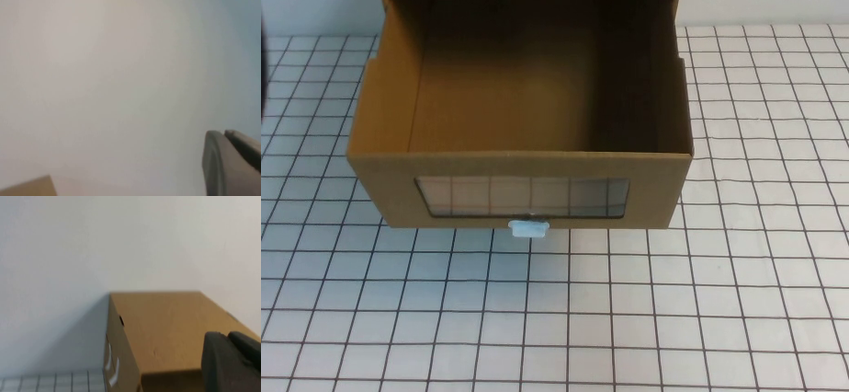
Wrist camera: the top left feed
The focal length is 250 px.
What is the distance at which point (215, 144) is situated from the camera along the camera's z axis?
9.9 cm

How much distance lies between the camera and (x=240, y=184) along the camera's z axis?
0.07 m

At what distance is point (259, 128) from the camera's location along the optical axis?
0.58m

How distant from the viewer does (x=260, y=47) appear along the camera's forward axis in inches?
23.75

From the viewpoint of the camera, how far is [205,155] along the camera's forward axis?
117mm

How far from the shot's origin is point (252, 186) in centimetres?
7.0

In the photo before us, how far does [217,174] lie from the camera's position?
0.315 ft
